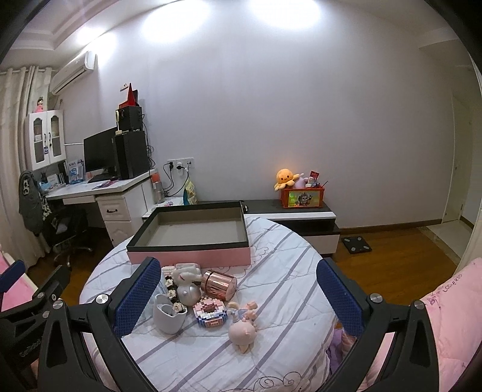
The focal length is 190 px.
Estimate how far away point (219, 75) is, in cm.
124.4
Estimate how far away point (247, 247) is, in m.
0.374
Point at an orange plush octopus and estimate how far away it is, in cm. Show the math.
Pixel: (285, 177)
Endpoints: (282, 189), (290, 170)
Apparent span = √((290 - 282)² + (189 - 170)²) = 21 px
Real span ≈ 15.7 cm
Depth = focal length × real span / apparent span = 190 × 15.7 / 21 = 142.0 cm
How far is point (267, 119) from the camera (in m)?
1.362
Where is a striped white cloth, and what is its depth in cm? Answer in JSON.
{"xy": [286, 358], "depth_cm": 18.3}
